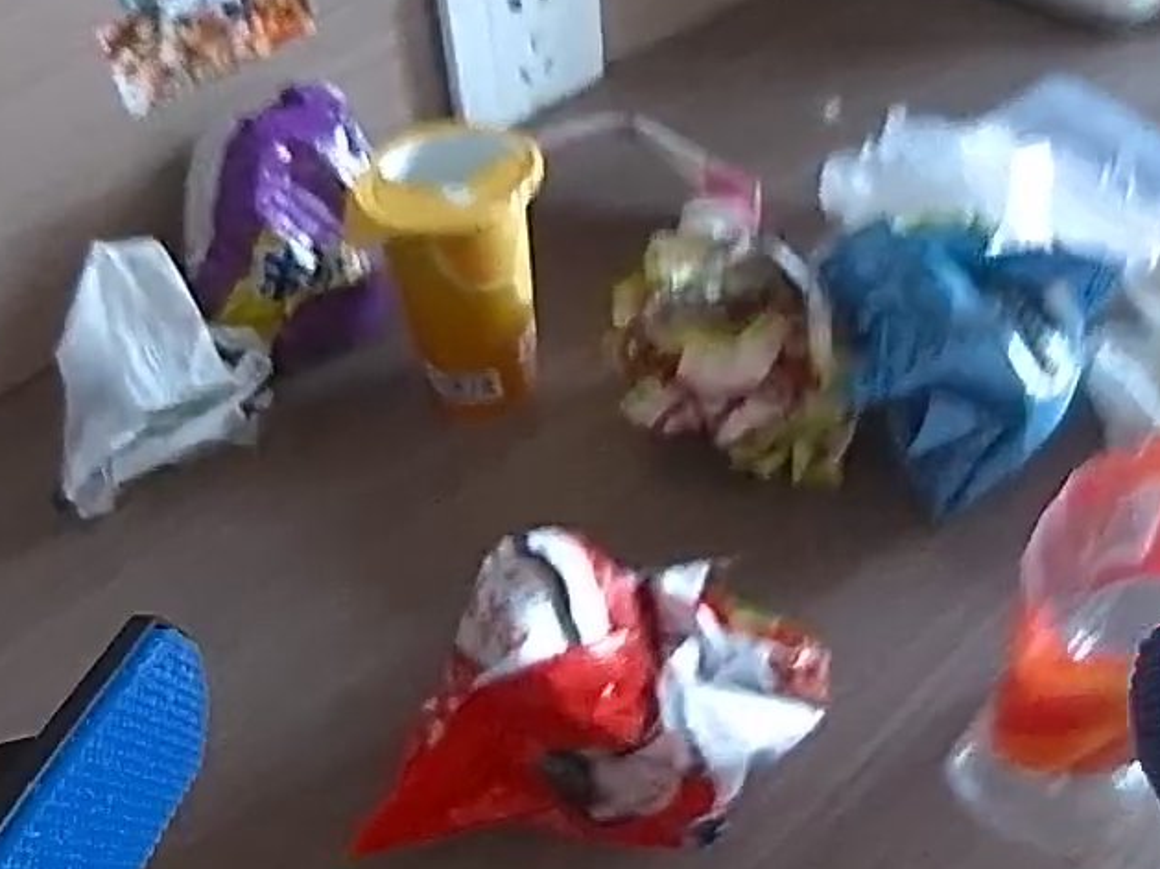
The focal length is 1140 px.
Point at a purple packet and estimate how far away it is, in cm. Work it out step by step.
Location: (281, 266)
Edge pixels: (265, 106), (300, 366)
Size in pixels = √((300 - 265)² + (366 - 106)²) = 262 px
True size ≈ 9.2 cm
Depth = focal length × true size / size in pixels = 1140 × 9.2 / 262 = 40.0 cm
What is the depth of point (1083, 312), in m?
0.33
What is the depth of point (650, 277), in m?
0.35
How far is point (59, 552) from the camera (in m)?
0.34
